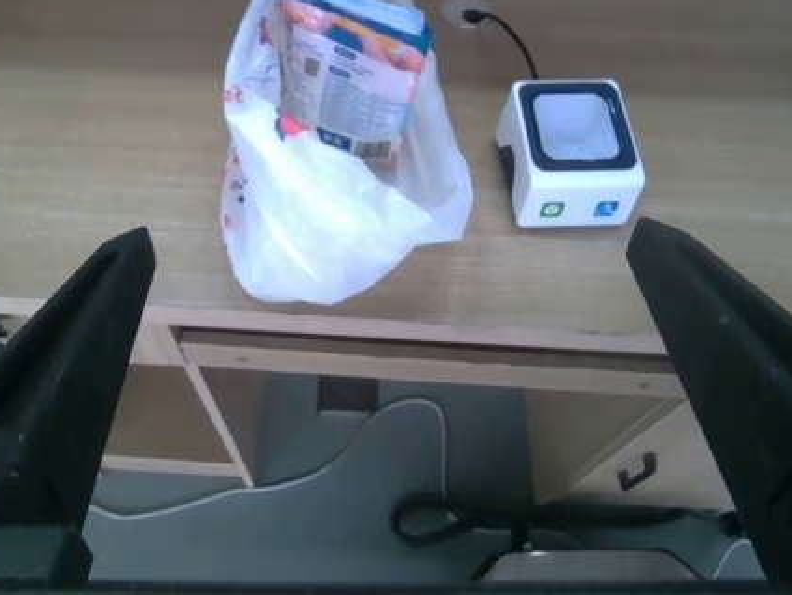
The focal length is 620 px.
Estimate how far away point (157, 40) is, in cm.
62.5
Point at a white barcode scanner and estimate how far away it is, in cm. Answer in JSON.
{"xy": [565, 137], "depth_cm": 47.0}
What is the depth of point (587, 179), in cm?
45.4
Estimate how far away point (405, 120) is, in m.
0.488
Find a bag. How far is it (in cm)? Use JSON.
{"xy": [325, 221], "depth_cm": 37.7}
